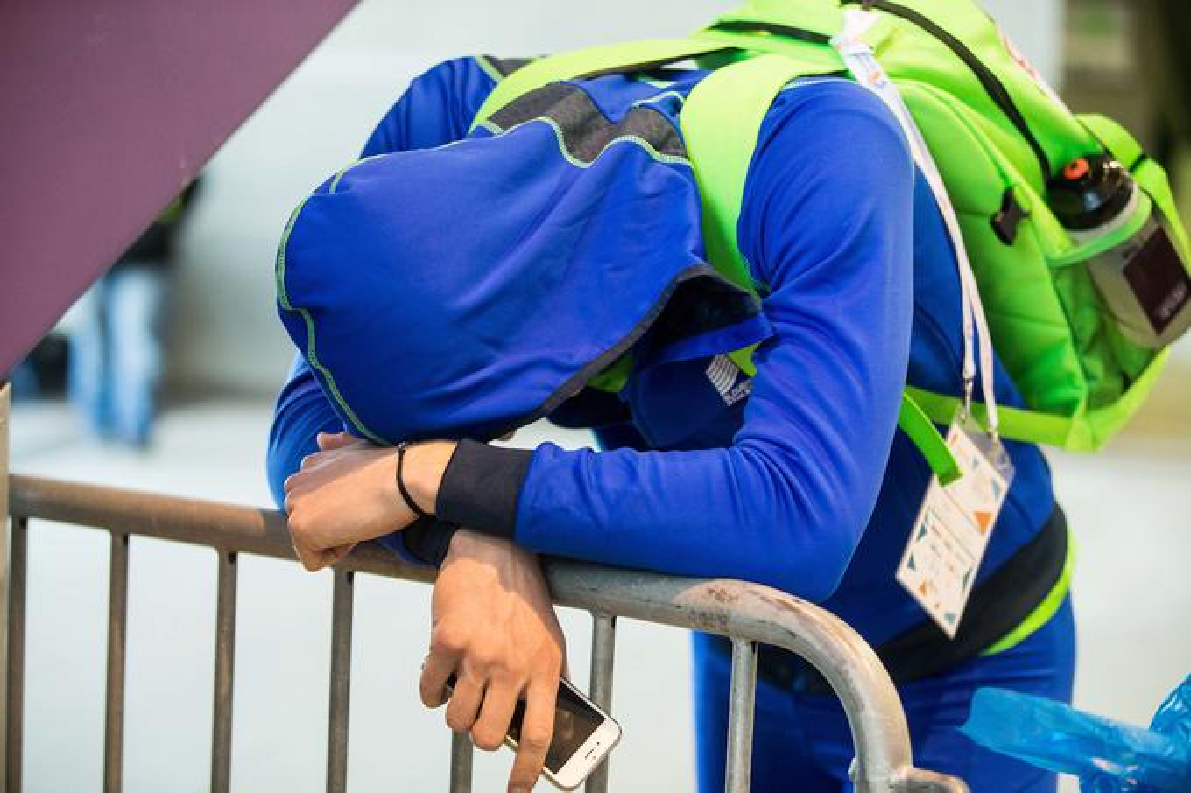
Length of the straight line joining the black bottle cap at pixel (x=1090, y=191) and the accreditation badge at pixel (x=955, y=526) (centimeters)? Digits only.

33

How long is the accreditation badge at pixel (x=955, y=526) in actual size (centimeters)? Digits only.

16

How long is the black beaded bracelet at pixel (x=401, y=484) physically (centimeters)? Digits only.

6

How wide is the black bottle cap at pixel (x=1090, y=191), for grasping purposes (centimeters)? Digits only.

8

what depth is the black bottle cap at pixel (x=1090, y=191) at
Measure in centimeters. Digits only.

215

How far is the white lanyard at pixel (x=930, y=170) to the jacket sleeve cuff at pixel (x=484, y=487) (centimeters)? Digits only.

50

